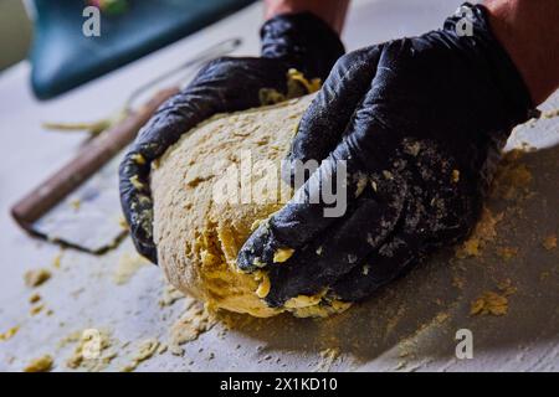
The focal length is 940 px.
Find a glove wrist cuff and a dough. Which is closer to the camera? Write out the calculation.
Glove wrist cuff: pixel (302, 42), depth: about 72.5 cm
Dough: pixel (222, 217), depth: about 60.8 cm
Depths: 60.8 < 72.5
Closer: dough
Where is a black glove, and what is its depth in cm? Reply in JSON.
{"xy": [394, 160], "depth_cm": 56.5}
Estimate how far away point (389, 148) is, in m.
0.565
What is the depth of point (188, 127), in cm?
67.1
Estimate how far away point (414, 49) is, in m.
0.589
